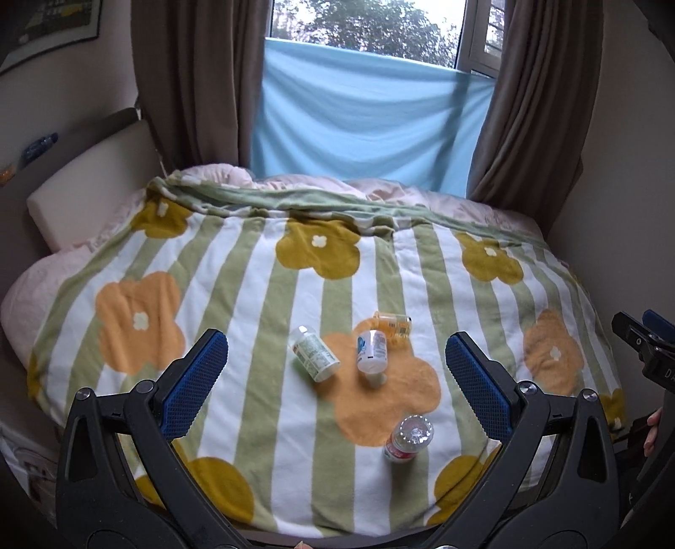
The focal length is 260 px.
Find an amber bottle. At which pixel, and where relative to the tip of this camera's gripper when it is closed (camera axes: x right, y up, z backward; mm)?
[392, 324], offset (119, -106, -409)

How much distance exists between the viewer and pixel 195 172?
81.6 centimetres

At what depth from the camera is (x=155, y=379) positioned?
39.7 cm

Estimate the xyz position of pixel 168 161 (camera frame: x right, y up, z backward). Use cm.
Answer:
(-76.8, 44.2, -94.0)

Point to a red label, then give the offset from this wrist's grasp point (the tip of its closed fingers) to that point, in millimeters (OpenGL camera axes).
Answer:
(399, 453), offset (100, -280, -194)

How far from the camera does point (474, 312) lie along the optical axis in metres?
0.627

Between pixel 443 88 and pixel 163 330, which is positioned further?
pixel 443 88

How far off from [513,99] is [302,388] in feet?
4.172

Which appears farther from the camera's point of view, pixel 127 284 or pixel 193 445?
pixel 127 284

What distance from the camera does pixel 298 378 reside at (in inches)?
18.72

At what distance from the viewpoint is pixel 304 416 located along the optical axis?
41.8 cm

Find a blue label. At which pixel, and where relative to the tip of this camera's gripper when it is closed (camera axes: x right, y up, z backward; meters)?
[372, 351], offset (0.068, -0.145, -0.353)

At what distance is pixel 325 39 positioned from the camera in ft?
2.720

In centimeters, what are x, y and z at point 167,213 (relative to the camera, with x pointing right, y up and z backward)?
(-54.9, 14.5, -70.1)

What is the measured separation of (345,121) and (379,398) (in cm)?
107.8

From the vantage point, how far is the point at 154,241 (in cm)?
62.0

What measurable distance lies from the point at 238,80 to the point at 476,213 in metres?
1.117

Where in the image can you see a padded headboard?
[85, 169]

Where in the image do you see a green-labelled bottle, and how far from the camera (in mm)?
[315, 354], 464 mm

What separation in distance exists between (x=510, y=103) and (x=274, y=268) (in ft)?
3.720

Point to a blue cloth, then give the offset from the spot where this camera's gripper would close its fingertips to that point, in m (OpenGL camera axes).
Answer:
(363, 118), offset (0.115, 0.663, -0.915)

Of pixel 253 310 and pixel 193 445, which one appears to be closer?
pixel 193 445

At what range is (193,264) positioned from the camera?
618 mm
